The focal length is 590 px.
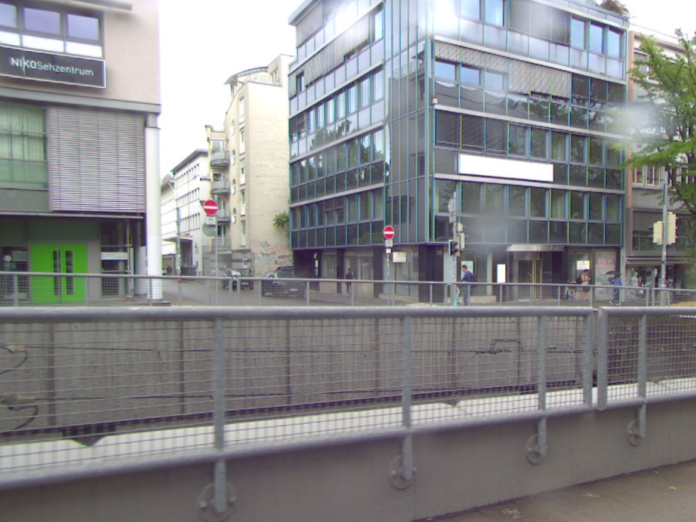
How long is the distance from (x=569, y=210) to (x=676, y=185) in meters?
7.91

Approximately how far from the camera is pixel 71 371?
9698 millimetres

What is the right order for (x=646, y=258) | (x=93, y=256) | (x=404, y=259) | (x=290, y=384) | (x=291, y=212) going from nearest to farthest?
(x=290, y=384)
(x=93, y=256)
(x=404, y=259)
(x=646, y=258)
(x=291, y=212)

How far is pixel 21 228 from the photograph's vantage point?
2146cm

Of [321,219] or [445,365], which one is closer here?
[445,365]

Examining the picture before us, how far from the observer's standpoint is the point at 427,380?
12.8 metres

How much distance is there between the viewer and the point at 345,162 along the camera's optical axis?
3541 centimetres

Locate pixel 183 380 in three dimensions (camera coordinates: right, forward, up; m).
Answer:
(-2.88, 10.44, -2.03)

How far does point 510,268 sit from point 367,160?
9625mm

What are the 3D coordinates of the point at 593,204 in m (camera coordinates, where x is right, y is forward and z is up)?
(15.49, 36.22, 3.43)

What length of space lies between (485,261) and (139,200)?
56.9 feet

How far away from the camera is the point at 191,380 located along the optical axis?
34.4 ft

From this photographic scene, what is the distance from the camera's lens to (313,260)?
4011 cm

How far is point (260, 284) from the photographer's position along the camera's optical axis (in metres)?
11.4

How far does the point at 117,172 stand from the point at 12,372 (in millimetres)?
13350

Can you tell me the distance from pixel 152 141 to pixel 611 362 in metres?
20.4

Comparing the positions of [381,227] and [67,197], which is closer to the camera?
[67,197]

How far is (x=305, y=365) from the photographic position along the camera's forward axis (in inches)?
454

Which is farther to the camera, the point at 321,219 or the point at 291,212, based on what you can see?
the point at 291,212

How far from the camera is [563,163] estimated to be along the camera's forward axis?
106 feet

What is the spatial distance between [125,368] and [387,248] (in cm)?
1798

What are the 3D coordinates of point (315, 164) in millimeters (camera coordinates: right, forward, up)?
(-2101, 39569, 6143)

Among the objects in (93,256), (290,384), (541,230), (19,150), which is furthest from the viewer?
(541,230)
